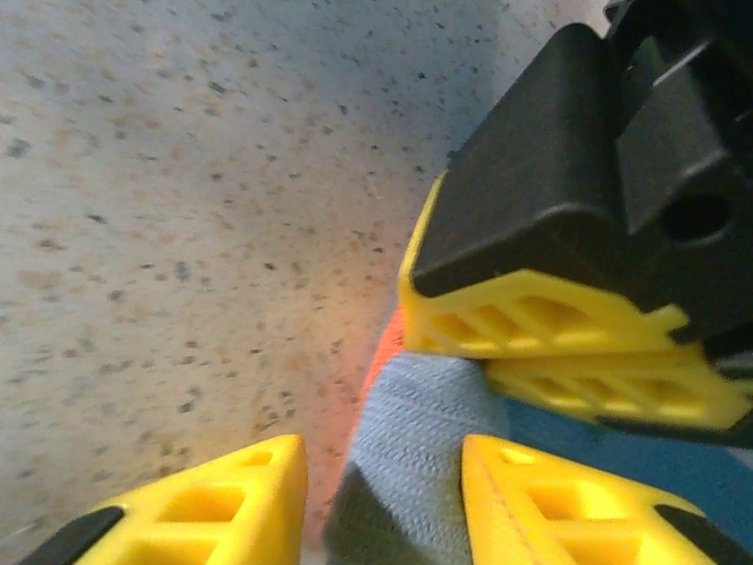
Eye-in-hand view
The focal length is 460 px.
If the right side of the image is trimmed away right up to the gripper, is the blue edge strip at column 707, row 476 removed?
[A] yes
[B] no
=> A
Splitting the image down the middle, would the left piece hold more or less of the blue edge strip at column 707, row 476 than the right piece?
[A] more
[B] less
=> B
